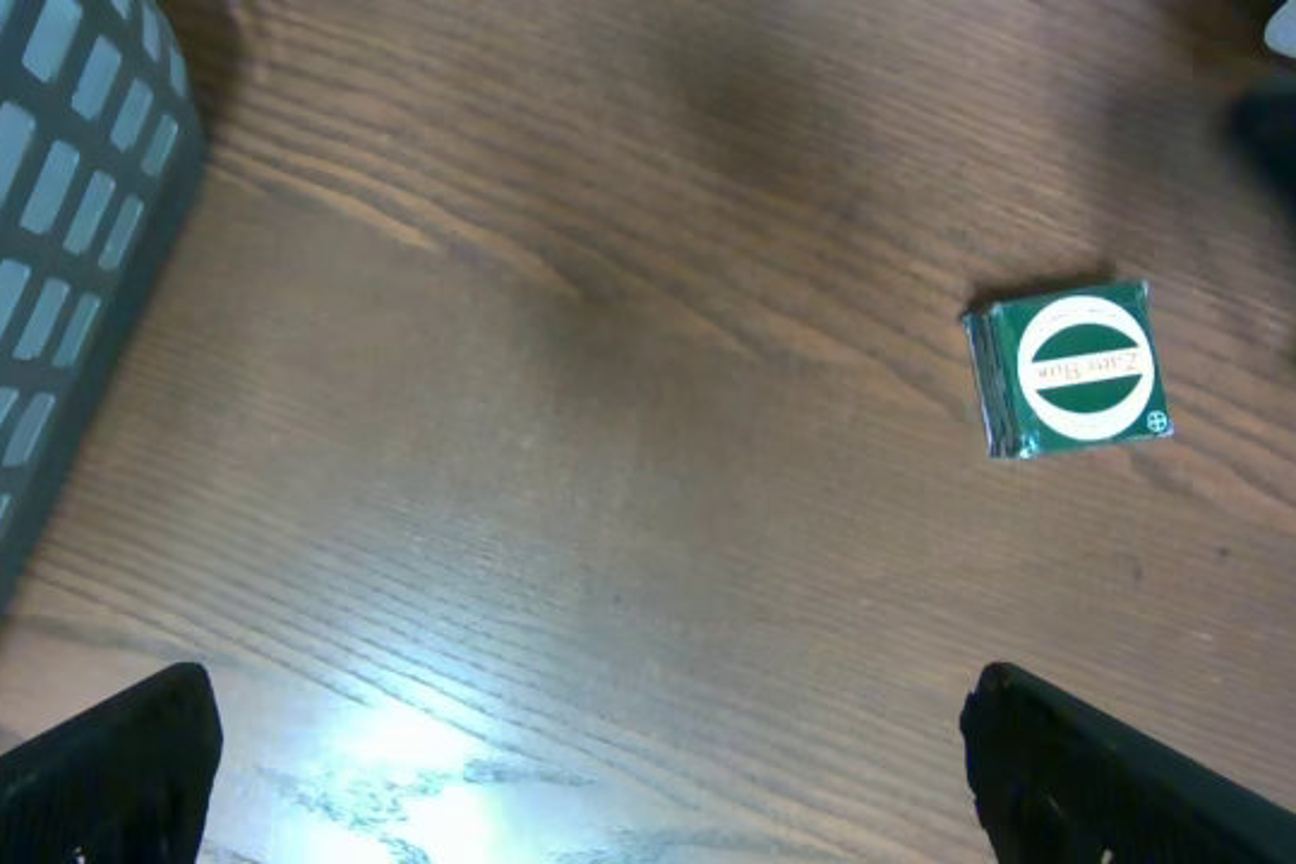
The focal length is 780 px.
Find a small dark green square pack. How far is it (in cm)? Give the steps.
Position in the image: (1066, 363)
Edge pixels: (1054, 293), (1080, 447)
Size in pixels = √((1080 - 1054)² + (447 - 293)²) = 156 px
Real size ≈ 6.1 cm
Distance from the camera = focal length × real size / size in pixels = 780 × 6.1 / 156 = 30.5 cm
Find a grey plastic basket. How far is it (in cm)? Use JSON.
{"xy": [10, 142], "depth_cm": 19.8}
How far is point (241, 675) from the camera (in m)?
0.307
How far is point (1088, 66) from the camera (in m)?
0.339
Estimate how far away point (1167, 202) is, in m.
0.335
